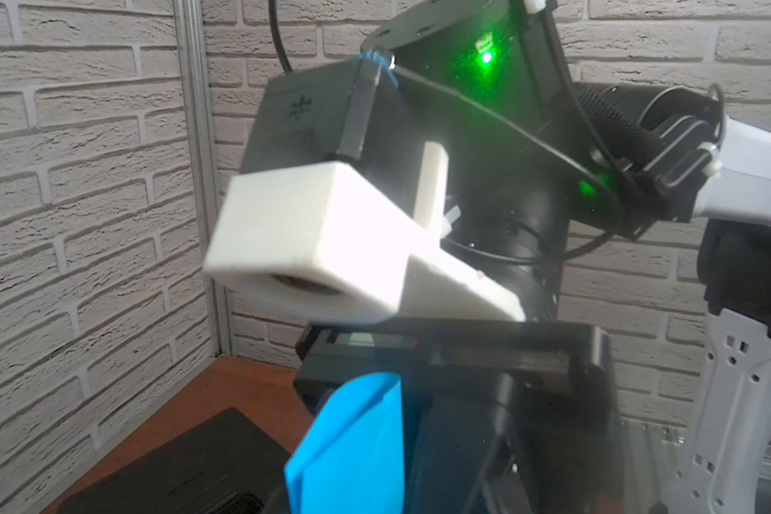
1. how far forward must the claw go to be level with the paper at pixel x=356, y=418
0.7in
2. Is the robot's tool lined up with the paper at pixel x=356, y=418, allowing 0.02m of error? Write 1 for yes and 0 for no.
1
